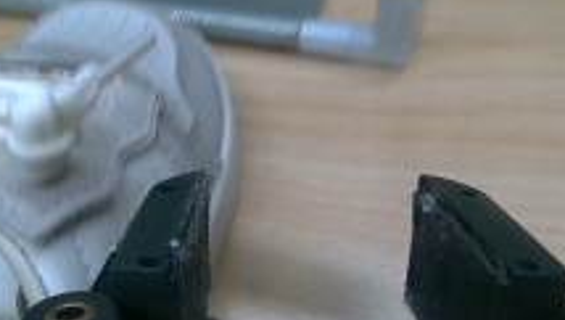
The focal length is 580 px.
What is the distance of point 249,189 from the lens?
0.16 meters

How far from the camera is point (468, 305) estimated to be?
0.07 meters

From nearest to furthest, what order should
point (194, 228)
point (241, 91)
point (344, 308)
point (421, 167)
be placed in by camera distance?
point (194, 228) < point (344, 308) < point (421, 167) < point (241, 91)

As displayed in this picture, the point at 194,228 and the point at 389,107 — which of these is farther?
the point at 389,107

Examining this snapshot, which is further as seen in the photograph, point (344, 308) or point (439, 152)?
point (439, 152)

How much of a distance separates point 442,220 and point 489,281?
0.055 ft

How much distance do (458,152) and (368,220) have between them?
36 mm

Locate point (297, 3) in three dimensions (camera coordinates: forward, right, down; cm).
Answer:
(20.9, 0.5, -5.5)

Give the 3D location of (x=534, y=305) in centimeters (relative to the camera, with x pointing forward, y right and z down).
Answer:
(6.6, 2.9, 1.7)

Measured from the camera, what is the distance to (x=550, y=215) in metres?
0.15

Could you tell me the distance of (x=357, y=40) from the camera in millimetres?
187

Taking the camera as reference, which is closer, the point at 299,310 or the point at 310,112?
the point at 299,310

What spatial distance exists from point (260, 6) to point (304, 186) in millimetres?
78

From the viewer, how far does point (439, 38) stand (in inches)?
7.86

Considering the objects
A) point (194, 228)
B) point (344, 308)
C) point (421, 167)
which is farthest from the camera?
point (421, 167)

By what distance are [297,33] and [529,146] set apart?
0.08 metres

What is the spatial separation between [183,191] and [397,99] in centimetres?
10.7

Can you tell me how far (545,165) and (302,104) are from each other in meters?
0.07

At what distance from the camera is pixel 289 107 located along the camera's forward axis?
0.18 metres

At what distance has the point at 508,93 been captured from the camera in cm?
18.2

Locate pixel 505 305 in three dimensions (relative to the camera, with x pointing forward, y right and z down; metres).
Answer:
(0.066, 0.026, 0.017)

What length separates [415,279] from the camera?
96mm

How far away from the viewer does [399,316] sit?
0.449 ft
